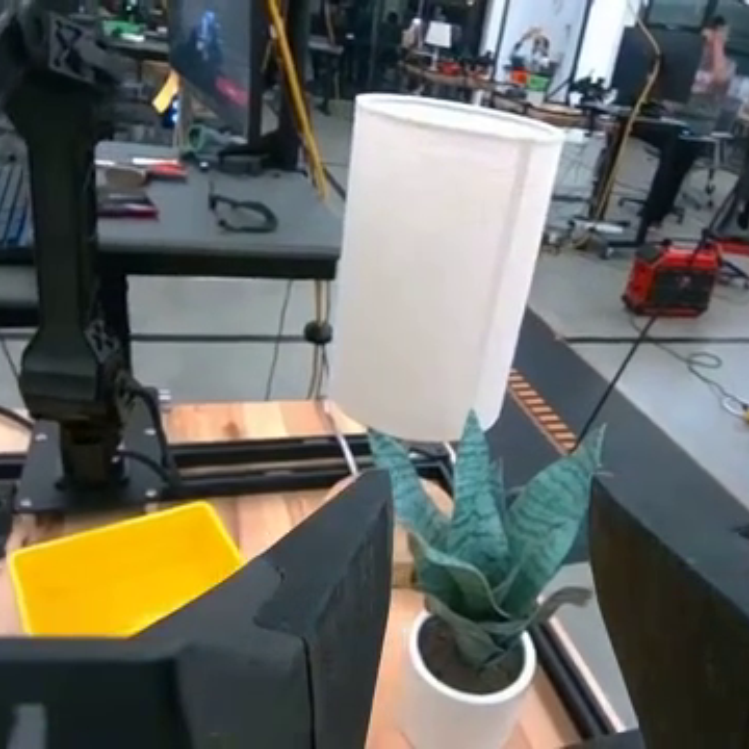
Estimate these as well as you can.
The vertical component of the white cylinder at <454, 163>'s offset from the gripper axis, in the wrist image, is 0.033 m up.
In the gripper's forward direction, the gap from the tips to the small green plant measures 0.299 m.
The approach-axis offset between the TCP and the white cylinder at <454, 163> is 0.377 m.
